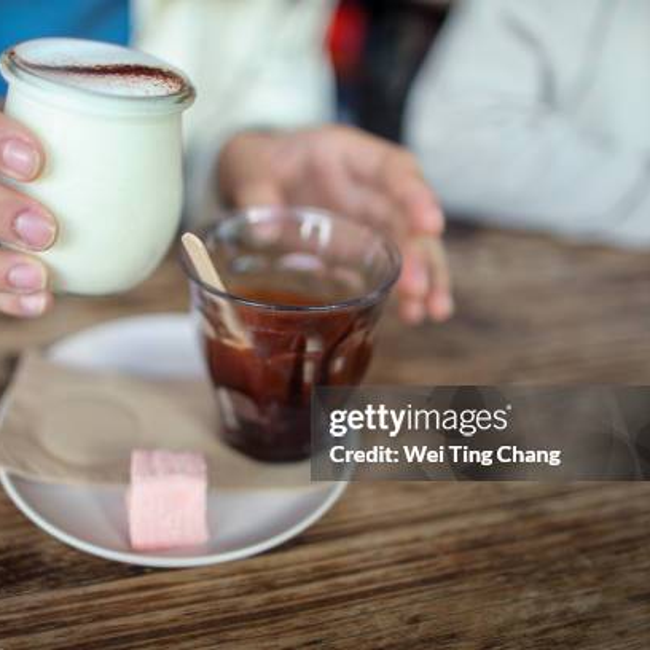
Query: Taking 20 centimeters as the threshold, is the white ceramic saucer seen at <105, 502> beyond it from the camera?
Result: Yes
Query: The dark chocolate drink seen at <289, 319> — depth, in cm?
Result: 44.5 centimeters
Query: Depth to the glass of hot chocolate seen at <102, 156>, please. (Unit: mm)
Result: 404 millimeters
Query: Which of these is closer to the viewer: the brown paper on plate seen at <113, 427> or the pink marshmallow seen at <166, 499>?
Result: The pink marshmallow
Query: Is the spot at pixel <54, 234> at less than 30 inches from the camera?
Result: Yes
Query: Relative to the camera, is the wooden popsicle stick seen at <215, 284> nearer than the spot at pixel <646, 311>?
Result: Yes
